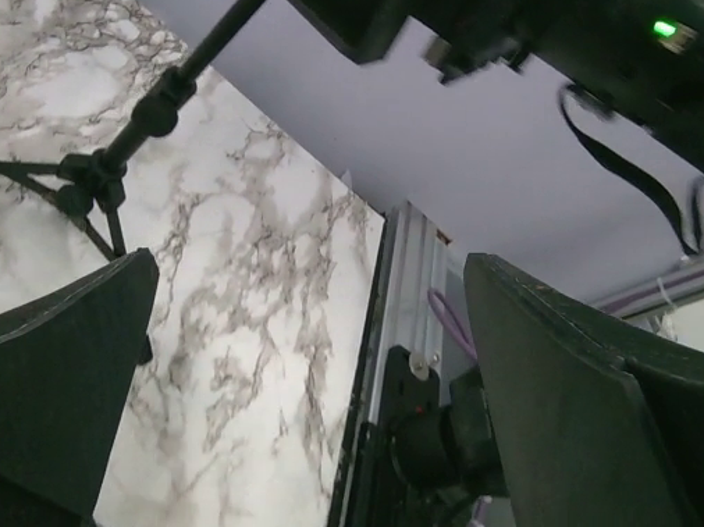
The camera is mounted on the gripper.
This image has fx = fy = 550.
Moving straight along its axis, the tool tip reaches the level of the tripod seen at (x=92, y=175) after 13.6 centimeters.
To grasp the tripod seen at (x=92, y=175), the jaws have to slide left.
